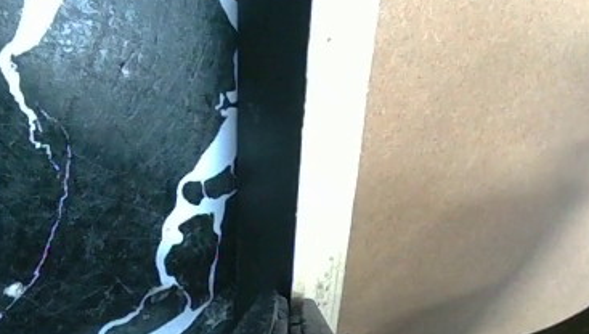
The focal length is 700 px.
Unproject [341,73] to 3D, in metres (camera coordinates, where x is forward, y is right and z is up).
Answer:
(0.121, 0.008, 0.016)

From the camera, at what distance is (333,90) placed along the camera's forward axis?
0.397 feet

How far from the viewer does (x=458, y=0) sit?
15.0 centimetres

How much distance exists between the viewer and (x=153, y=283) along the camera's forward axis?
5.68 inches

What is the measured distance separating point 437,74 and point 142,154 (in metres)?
0.07

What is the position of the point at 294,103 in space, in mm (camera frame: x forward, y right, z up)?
(121, 0, 11)

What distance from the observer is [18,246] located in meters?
0.12

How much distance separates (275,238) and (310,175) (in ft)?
0.06

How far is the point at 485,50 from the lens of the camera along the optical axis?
6.47 inches

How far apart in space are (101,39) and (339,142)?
1.77 inches

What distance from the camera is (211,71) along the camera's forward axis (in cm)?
12.8

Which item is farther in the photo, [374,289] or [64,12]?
[374,289]

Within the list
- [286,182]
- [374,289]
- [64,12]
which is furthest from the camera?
[374,289]

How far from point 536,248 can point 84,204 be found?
0.554ft

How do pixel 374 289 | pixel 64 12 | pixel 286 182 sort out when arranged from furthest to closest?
pixel 374 289 → pixel 286 182 → pixel 64 12

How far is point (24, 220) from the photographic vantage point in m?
0.12

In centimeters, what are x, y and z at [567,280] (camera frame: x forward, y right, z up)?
(27.1, 10.8, -4.5)

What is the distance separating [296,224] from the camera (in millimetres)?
131

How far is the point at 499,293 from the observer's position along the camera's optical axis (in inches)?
9.37

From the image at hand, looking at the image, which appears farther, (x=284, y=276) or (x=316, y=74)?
(x=284, y=276)

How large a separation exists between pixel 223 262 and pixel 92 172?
44 millimetres
